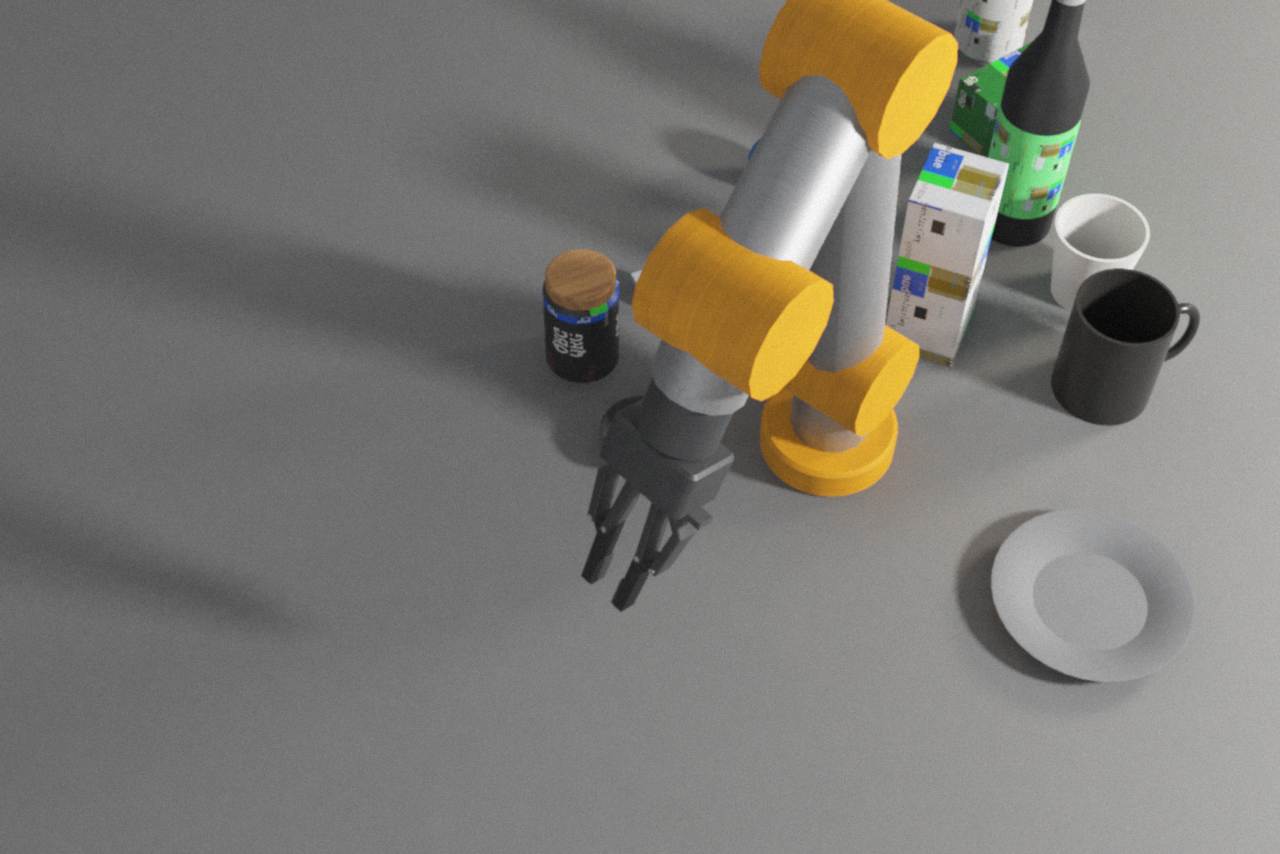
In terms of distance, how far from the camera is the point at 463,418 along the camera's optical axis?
1642mm

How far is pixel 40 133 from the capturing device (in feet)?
6.109

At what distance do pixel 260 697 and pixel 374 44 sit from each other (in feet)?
2.630

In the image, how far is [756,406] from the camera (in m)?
1.654

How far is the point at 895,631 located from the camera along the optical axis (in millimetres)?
1510

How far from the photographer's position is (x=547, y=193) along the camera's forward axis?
1.817m

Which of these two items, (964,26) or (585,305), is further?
(964,26)

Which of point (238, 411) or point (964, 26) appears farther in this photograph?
point (964, 26)

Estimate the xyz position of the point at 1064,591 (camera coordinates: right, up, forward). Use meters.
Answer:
(0.363, -0.141, 1.531)

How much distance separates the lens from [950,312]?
5.340ft

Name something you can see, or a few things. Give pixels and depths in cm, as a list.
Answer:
- jar (581, 316): 158.7 cm
- plate (1093, 595): 152.9 cm

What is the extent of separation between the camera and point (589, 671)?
148.4 centimetres

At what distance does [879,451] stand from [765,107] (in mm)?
486

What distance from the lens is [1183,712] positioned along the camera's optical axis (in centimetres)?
146.7

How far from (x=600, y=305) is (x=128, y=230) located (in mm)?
519

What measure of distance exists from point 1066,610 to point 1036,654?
63 millimetres

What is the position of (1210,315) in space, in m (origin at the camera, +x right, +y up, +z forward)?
(0.550, 0.108, 1.727)

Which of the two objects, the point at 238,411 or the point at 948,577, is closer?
the point at 948,577
